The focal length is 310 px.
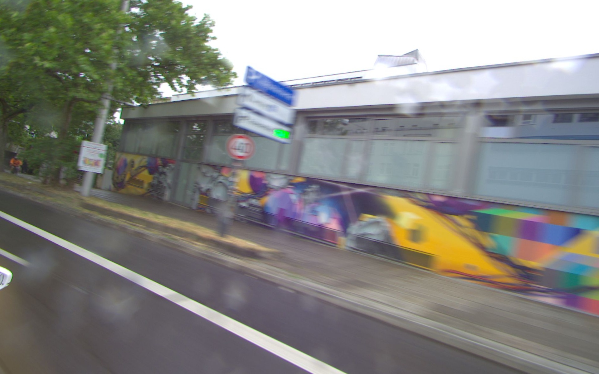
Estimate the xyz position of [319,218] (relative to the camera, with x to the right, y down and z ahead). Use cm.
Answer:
(69, 82, 1136)

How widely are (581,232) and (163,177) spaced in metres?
19.5

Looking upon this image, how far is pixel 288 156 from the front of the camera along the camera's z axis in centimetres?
1320

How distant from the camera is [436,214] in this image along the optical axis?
28.8 ft

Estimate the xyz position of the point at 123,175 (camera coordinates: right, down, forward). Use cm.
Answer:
(-1357, -143, 2349)

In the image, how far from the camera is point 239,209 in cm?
1456

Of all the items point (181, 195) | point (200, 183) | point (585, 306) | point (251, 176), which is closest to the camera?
point (585, 306)

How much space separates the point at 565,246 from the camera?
6.97 metres

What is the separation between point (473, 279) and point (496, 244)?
40.4 inches

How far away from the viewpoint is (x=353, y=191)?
34.8 ft

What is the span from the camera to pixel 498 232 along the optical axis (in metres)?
7.81

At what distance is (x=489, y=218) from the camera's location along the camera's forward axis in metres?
7.98

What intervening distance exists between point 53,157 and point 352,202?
12.8 m

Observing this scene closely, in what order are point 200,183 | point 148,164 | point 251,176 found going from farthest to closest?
point 148,164 → point 200,183 → point 251,176

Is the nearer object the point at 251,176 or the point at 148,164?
the point at 251,176

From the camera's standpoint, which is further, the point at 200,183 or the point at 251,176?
the point at 200,183

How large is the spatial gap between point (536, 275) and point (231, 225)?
987 cm

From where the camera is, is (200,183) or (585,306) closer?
(585,306)

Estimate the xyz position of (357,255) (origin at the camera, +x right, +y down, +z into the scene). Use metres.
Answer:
(1.79, 1.83, 9.71)

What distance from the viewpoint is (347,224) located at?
10.6 m

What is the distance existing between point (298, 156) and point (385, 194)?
422 centimetres

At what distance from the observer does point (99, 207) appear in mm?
10496

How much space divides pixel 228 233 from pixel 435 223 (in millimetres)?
6270
